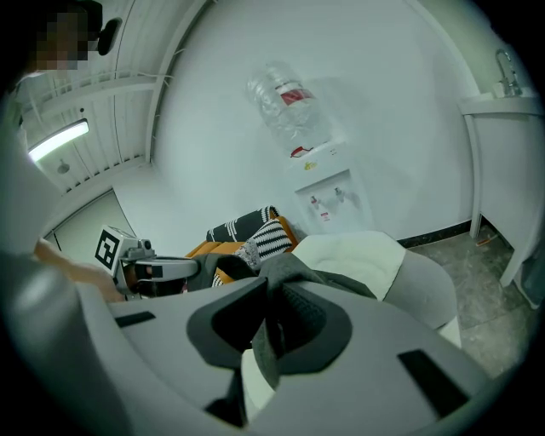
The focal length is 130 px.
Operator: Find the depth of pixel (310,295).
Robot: Approximately 7.3 centimeters
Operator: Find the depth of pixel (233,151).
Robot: Approximately 102.9 centimeters
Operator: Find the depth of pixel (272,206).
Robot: Approximately 111.3 centimeters
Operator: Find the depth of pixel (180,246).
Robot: Approximately 233.3 centimeters
